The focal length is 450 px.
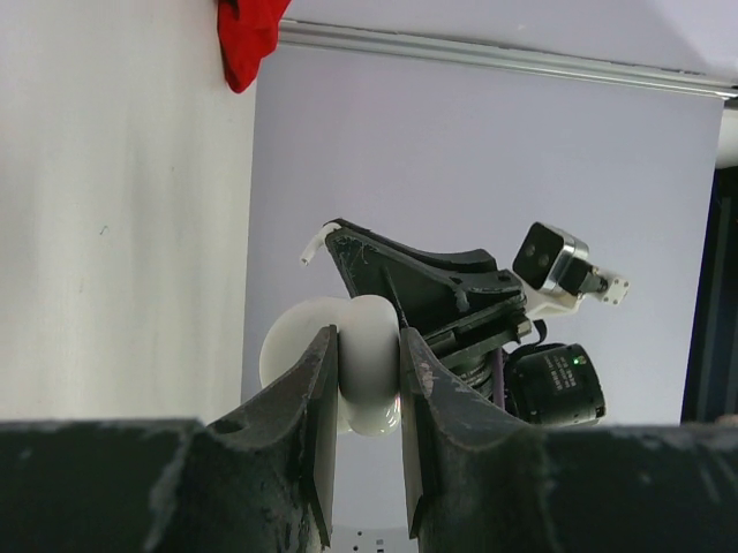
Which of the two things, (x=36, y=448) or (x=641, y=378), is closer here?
(x=36, y=448)

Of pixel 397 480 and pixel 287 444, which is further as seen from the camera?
pixel 397 480

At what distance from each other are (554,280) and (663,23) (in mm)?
668

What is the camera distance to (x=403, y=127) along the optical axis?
2.693ft

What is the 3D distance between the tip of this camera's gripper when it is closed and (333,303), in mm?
18

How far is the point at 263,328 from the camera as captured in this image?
0.819m

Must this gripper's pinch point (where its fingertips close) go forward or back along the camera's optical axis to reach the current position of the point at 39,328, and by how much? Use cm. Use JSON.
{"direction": "forward", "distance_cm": 4.9}

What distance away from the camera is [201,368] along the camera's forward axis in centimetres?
48.9

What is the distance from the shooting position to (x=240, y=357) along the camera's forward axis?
74.3 centimetres

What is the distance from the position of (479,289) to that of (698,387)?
2285mm

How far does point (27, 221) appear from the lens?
185 millimetres

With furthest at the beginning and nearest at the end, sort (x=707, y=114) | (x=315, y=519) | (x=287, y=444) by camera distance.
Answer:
(x=707, y=114) > (x=315, y=519) > (x=287, y=444)

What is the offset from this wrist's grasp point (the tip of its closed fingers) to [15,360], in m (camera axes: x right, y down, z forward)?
(-0.146, 0.016, 0.034)

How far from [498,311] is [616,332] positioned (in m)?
0.735

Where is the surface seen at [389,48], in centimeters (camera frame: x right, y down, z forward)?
(2.3, -40.4, 79.6)

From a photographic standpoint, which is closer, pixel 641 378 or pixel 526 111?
pixel 526 111

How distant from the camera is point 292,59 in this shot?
2.605 ft

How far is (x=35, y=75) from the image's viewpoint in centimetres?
18.5

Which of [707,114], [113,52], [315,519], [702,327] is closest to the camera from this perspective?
[315,519]

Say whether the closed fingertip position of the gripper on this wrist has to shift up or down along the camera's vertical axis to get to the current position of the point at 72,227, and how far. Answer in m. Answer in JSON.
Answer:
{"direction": "up", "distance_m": 0.043}

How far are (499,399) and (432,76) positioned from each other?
683 mm

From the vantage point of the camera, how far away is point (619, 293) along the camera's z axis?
11.92 inches

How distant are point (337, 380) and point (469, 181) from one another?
75.6cm

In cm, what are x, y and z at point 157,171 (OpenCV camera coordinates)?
(-16.0, -7.7, 32.7)

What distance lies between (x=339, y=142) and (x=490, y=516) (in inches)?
31.91

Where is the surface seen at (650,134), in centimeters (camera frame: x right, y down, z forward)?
(53.5, -27.6, 86.7)

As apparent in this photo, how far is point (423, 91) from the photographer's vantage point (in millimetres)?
821
